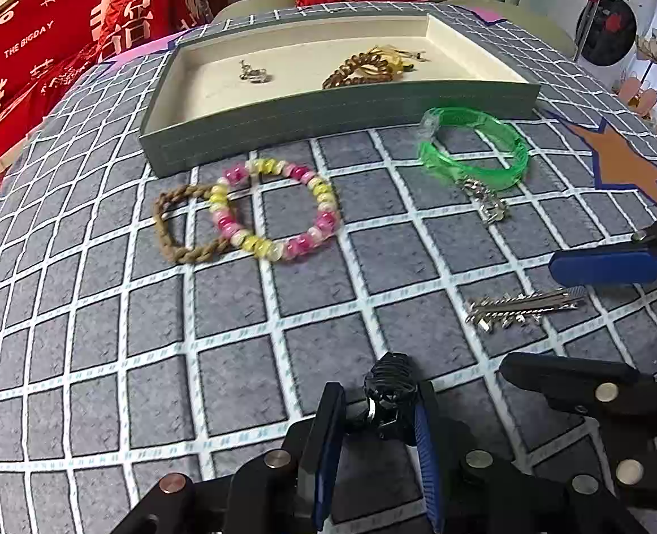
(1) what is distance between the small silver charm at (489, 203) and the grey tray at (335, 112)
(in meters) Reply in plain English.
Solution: Roughly 0.110 metres in a straight line.
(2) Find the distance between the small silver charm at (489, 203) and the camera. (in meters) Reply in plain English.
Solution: 0.180 metres.
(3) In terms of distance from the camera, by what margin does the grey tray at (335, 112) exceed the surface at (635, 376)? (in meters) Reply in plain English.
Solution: Around 0.138 metres, I think.
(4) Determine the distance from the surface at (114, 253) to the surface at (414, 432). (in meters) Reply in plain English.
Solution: They're about 0.184 metres apart.
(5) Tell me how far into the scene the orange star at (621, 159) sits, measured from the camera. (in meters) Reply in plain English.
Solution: Approximately 0.218 metres.
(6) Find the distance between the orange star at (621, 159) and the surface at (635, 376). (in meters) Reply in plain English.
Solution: Approximately 0.258 metres.
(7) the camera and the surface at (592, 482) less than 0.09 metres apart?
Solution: Yep.
